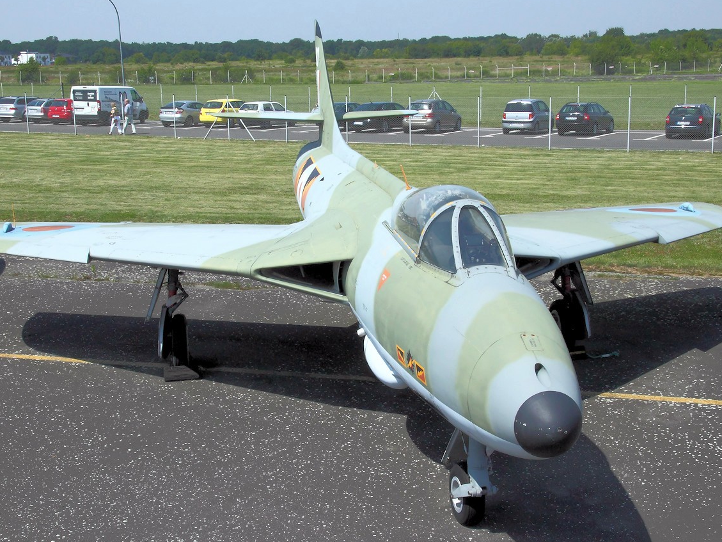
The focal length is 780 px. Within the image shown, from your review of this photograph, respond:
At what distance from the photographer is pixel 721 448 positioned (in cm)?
806

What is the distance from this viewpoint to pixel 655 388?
31.3 feet

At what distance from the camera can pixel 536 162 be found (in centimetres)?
2907

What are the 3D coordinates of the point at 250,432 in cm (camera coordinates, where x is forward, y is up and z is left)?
(852, -177, 121)

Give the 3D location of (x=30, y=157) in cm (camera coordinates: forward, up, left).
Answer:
(3163, 465, 1351)

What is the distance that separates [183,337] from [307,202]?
346 centimetres

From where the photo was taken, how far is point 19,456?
796 centimetres

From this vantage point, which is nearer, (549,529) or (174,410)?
(549,529)

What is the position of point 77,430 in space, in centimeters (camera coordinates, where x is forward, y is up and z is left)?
(853, -176, 313)

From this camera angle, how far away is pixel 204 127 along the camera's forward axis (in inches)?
1823

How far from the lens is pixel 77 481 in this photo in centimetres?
747

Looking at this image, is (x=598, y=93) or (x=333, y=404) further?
(x=598, y=93)

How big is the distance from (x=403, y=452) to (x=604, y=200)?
14813 mm

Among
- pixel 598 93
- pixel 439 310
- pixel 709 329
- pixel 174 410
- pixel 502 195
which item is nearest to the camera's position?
pixel 439 310

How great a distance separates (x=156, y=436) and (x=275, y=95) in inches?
2521

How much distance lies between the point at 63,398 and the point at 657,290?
31.3 feet

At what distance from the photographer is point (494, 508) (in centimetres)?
702

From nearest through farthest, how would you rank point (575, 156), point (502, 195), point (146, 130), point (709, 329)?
1. point (709, 329)
2. point (502, 195)
3. point (575, 156)
4. point (146, 130)

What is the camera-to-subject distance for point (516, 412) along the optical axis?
5.34 metres

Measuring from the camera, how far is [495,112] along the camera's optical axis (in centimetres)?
5488

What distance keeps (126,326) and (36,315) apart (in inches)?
66.9

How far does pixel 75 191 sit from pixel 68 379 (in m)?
14.8
